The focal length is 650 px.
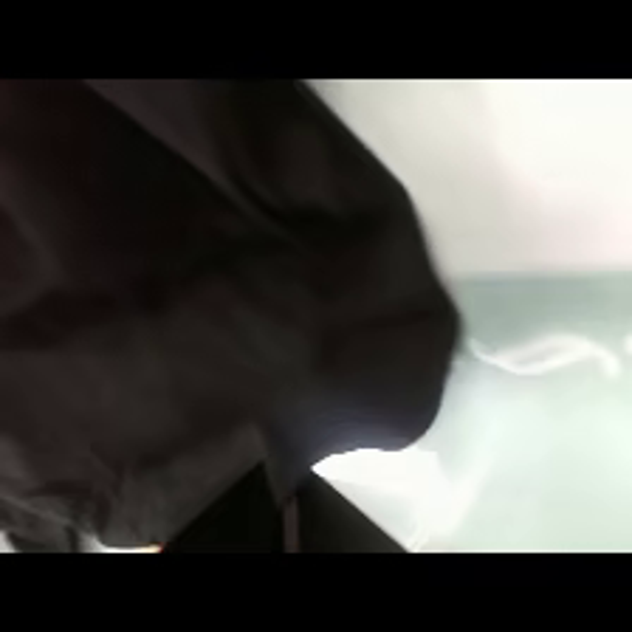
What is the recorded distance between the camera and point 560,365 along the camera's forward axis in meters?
0.15

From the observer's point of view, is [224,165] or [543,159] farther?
[224,165]

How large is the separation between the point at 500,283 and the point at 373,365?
4.8 centimetres

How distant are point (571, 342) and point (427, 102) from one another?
63mm

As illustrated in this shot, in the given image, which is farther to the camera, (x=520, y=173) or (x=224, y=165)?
(x=224, y=165)

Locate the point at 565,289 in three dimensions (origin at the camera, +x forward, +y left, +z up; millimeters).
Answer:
(142, -64, 14)

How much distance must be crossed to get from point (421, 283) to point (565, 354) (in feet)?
0.12

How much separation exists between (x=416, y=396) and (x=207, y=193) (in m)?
0.08

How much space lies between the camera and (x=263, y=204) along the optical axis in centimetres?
18.0

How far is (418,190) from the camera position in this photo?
0.15 meters

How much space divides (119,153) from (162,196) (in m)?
0.02

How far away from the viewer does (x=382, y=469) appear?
0.21 metres

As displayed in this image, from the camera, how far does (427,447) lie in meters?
0.19

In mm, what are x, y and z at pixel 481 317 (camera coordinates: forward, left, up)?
(160, -51, 8)

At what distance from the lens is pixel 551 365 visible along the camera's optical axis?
154 mm

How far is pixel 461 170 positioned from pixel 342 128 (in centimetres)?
3.2

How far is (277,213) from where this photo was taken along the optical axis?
7.07 inches

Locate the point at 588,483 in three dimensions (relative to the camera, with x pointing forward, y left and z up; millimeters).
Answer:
(162, -78, -33)

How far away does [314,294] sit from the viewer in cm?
18.8

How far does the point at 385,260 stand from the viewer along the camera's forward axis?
0.550 feet
